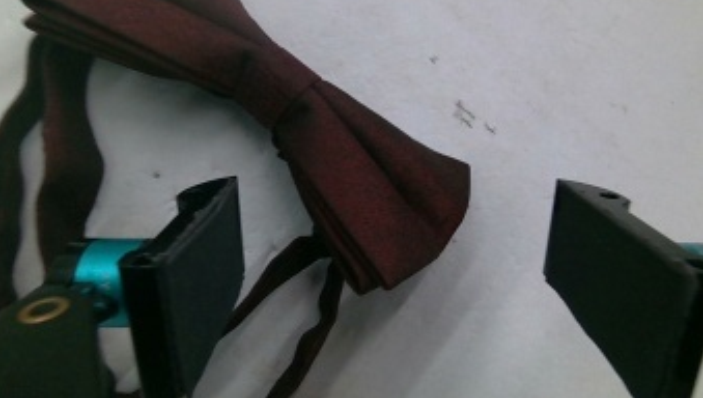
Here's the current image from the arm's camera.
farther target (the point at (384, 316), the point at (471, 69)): point at (471, 69)
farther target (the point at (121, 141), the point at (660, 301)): point at (121, 141)
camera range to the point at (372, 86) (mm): 142
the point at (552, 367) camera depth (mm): 134
